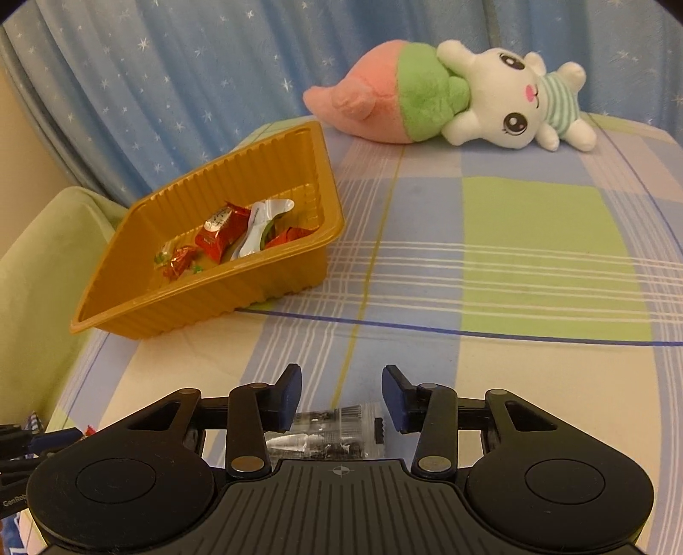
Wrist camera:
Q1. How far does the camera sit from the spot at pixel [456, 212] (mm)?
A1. 264 mm

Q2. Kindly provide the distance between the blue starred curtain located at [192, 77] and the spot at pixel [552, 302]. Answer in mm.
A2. 819 mm

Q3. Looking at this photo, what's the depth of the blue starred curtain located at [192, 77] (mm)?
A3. 570 mm

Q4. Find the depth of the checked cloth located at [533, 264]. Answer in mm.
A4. 209 mm

